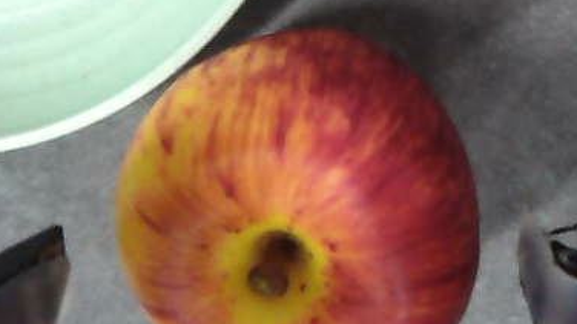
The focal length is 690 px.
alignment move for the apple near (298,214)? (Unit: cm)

Left: 0.0 cm / up: 1.6 cm.

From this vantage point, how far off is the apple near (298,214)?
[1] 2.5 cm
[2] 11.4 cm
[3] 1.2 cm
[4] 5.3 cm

[2]

